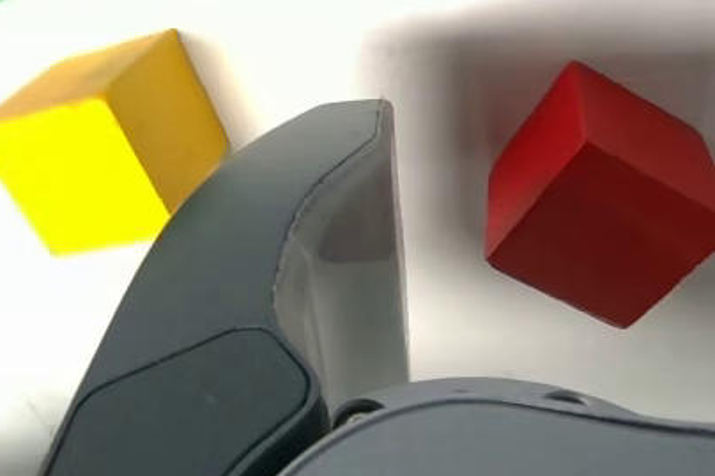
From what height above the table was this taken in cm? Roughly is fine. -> 16 cm.
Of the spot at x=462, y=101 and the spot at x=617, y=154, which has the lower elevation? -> The spot at x=462, y=101.
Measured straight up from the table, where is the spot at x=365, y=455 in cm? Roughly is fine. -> 13 cm.
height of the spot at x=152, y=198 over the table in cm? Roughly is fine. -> 4 cm.
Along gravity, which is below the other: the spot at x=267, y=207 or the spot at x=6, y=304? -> The spot at x=6, y=304.
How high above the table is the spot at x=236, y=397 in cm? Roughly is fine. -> 12 cm.
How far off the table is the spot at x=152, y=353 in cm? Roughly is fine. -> 12 cm.
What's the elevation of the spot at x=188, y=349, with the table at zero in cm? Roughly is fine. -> 12 cm.
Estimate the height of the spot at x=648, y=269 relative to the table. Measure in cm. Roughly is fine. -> 4 cm.
